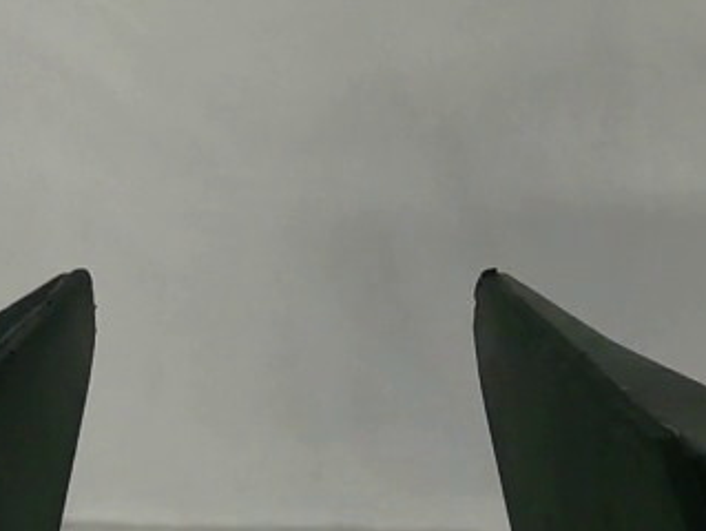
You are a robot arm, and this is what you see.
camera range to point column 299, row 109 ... 10.3 inches
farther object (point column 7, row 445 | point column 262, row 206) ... point column 262, row 206
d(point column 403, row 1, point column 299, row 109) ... 1.8 inches
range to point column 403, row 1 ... 9.7 inches
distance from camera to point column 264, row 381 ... 11.3 inches
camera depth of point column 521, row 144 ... 9.6 inches
